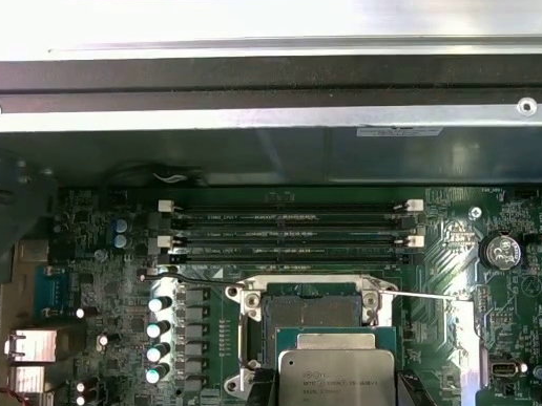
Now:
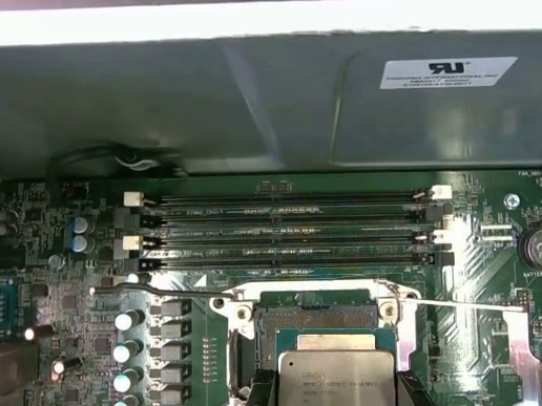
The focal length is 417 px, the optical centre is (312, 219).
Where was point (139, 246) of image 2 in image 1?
[170, 244]
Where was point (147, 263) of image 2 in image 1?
[175, 258]
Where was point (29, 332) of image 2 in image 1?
[80, 311]
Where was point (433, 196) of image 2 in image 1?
[408, 208]
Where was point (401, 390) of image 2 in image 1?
on the gripper
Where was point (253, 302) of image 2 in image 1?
[261, 291]
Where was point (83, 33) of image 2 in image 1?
[172, 124]
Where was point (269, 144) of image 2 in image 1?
[275, 165]
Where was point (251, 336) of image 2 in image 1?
[258, 318]
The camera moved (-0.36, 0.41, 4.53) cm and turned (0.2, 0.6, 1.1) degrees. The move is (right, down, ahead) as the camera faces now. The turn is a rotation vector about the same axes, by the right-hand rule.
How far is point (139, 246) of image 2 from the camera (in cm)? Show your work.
Match in image 1: (170, 244)
Lens distortion: small
Without the rotation = (170, 244) rotated by (-0.2, -0.6, -1.1) degrees = (166, 248)
Disparity in x = 166 − 139 = 27 px
Pixels from centre = 166 − 312 = -146 px
Depth = (focal length × move right − pixels from centre × move ahead) / disparity = (417 × (-0.36) − (-146) × 4.53) / 27 = (-150.12 − (-661.38)) / 27 = 511.26 / 27 = 18.9 cm
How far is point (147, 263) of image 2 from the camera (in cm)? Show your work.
Match in image 1: (175, 258)
Lens distortion: small
Without the rotation = (175, 258) rotated by (-0.2, -0.6, -1.1) degrees = (171, 262)
Disparity in x = 171 − 147 = 24 px
Pixels from centre = 171 − 312 = -141 px
Depth = (focal length × move right − pixels from centre × move ahead) / disparity = (417 × (-0.36) − (-141) × 4.53) / 24 = (-150.12 − (-638.73)) / 24 = 488.61 / 24 = 20.4 cm
